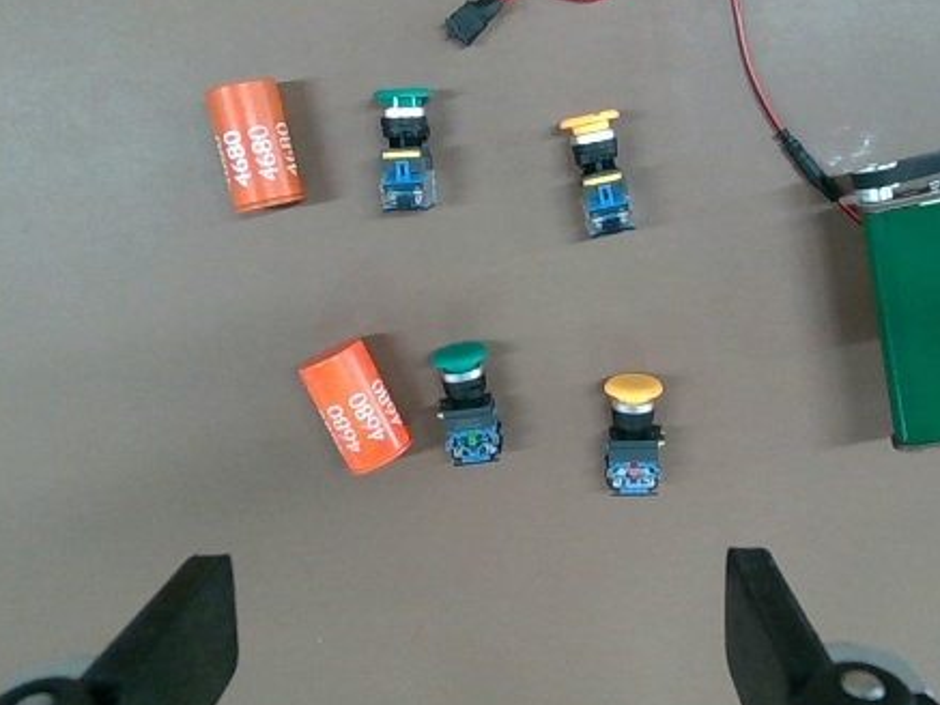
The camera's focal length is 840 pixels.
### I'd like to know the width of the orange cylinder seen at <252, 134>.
About 4.5 cm

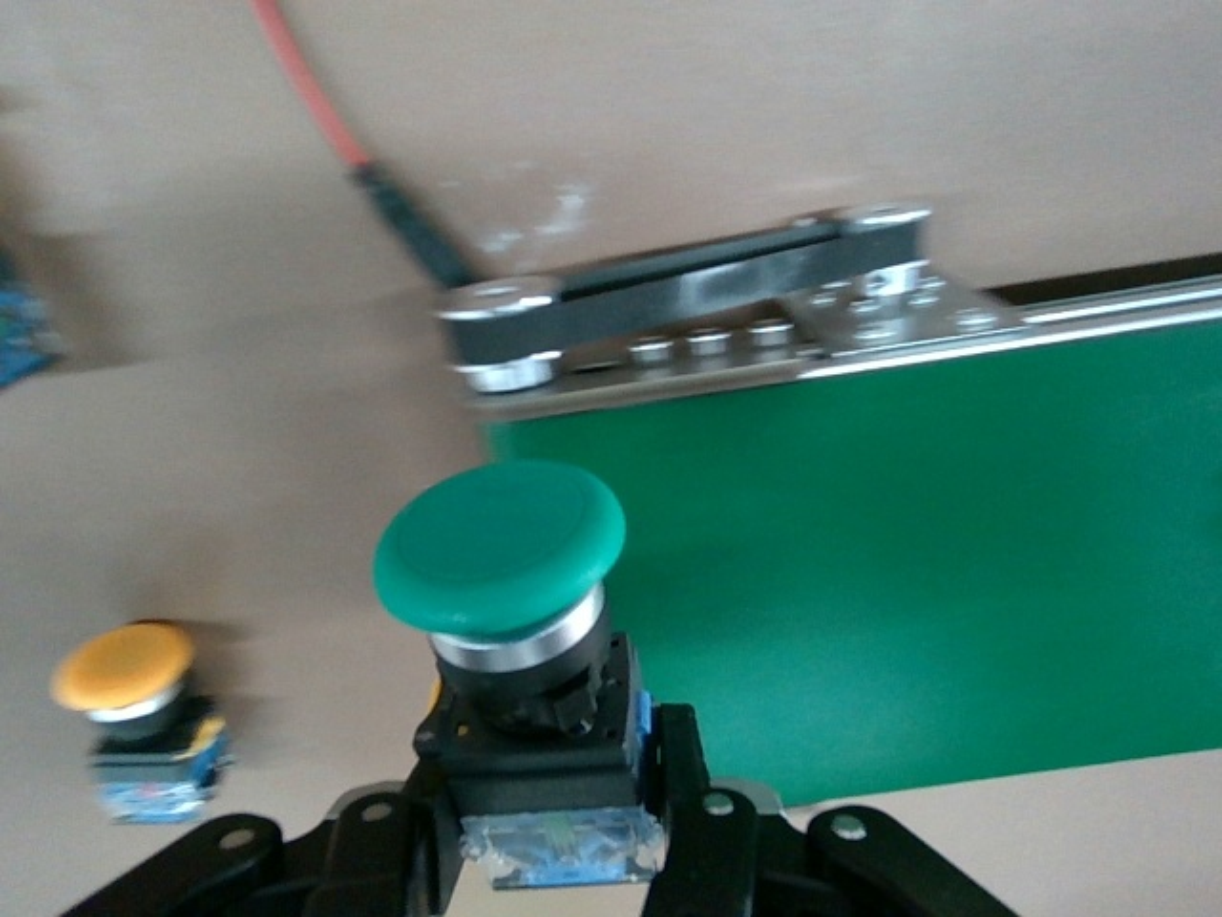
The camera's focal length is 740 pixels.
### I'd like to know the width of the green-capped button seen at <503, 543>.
About 3.9 cm

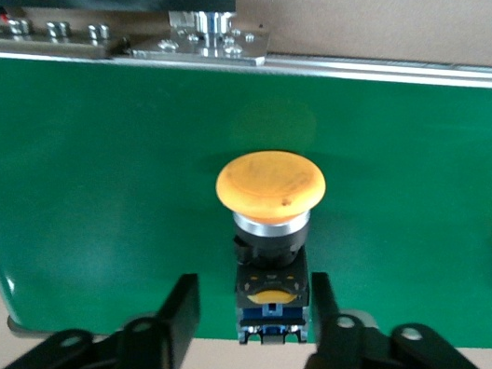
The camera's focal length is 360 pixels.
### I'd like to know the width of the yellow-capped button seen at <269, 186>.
About 4.1 cm

